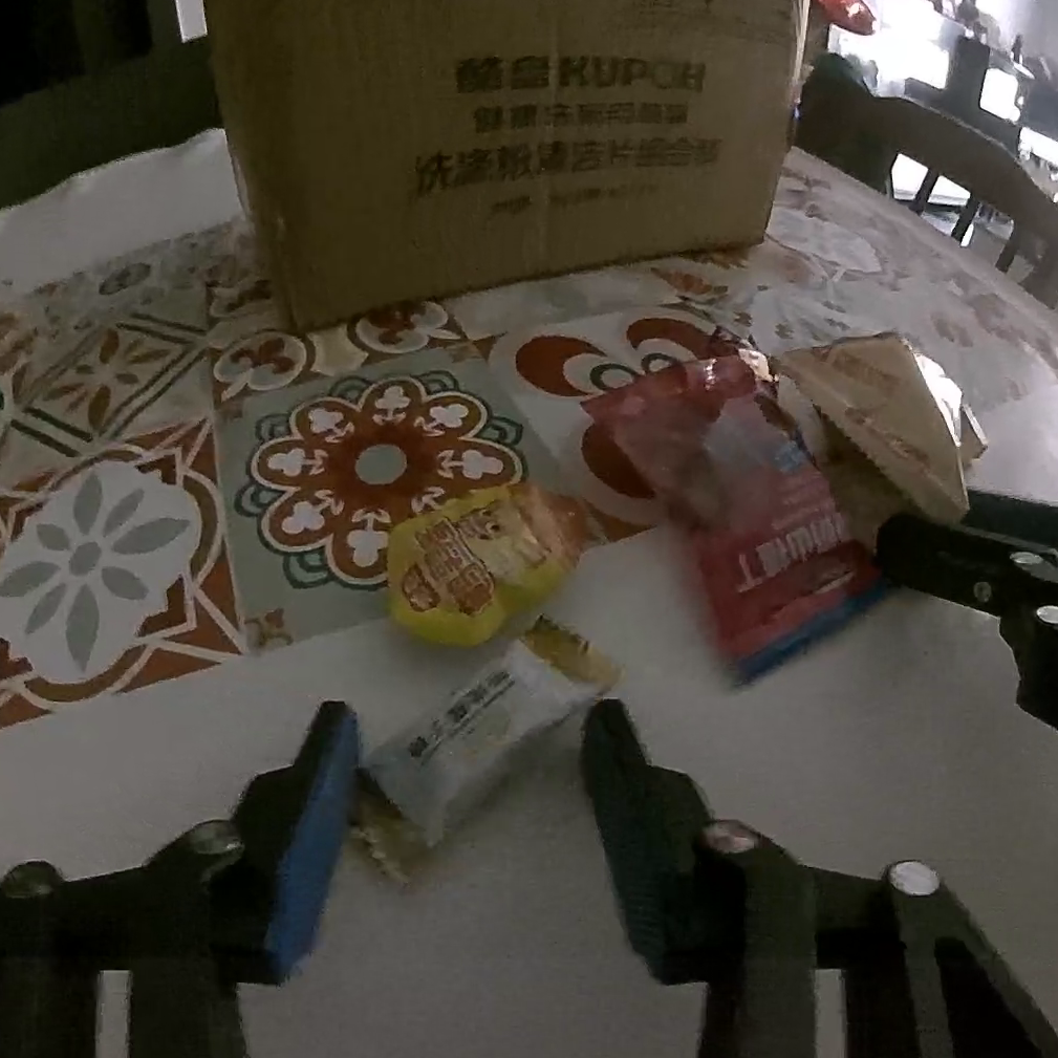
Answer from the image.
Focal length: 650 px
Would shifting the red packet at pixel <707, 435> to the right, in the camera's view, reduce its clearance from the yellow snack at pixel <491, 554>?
no
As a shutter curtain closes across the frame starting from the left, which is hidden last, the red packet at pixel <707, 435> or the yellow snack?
the red packet
